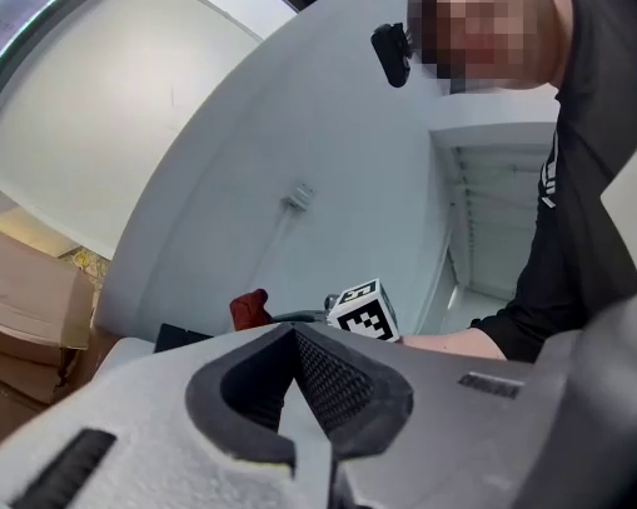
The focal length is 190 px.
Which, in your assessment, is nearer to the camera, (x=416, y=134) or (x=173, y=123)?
(x=173, y=123)

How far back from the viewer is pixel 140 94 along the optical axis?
1.238 feet

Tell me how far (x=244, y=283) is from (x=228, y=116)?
0.451 metres

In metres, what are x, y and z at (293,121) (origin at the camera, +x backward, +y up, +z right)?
(-0.492, 0.407, -0.068)

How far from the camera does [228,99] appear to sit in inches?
13.45

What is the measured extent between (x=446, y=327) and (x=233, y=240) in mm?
5519

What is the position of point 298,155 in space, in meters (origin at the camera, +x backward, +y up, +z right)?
(-0.534, 0.307, -0.057)

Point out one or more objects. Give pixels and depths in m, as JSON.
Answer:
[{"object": "cloth", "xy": [249, 309], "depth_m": 0.251}]

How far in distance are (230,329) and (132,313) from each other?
10.69 inches

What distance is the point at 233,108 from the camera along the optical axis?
0.359 m

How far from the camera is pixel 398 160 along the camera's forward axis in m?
0.975

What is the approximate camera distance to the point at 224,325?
0.492 meters

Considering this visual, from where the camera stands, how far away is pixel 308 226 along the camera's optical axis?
624mm

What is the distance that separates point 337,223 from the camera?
71.6 cm

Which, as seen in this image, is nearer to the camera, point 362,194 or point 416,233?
point 362,194

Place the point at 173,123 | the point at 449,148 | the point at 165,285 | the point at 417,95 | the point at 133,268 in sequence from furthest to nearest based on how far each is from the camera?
the point at 449,148
the point at 417,95
the point at 173,123
the point at 165,285
the point at 133,268

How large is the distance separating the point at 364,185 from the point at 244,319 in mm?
738

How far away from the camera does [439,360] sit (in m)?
0.068
